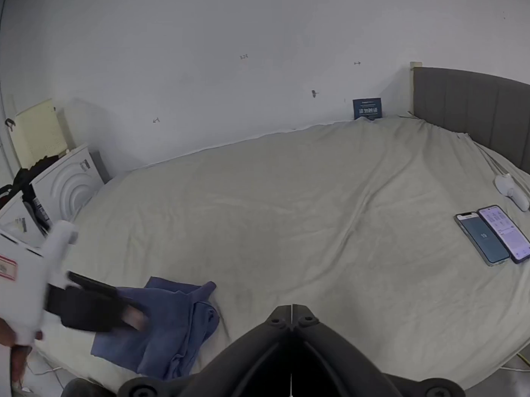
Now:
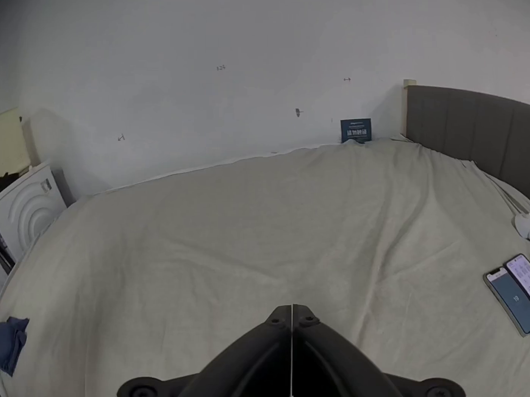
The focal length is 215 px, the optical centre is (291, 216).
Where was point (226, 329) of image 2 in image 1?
[250, 241]
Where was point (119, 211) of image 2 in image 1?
[160, 179]
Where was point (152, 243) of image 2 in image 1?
[193, 196]
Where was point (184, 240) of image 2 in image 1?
[220, 192]
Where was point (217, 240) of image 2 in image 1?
[246, 190]
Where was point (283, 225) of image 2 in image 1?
[296, 178]
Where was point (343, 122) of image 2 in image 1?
[355, 102]
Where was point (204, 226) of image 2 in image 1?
[236, 182]
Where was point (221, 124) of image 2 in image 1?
[246, 106]
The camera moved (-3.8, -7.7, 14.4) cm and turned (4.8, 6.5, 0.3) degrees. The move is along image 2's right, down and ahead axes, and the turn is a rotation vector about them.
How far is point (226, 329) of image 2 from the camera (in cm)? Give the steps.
Match in image 1: (250, 241)
Lens distortion: too large to triangulate
Depth by eye: about 27.5 cm
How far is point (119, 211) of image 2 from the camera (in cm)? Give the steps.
Match in image 1: (160, 179)
Lens distortion: too large to triangulate
Depth by eye: about 64.1 cm
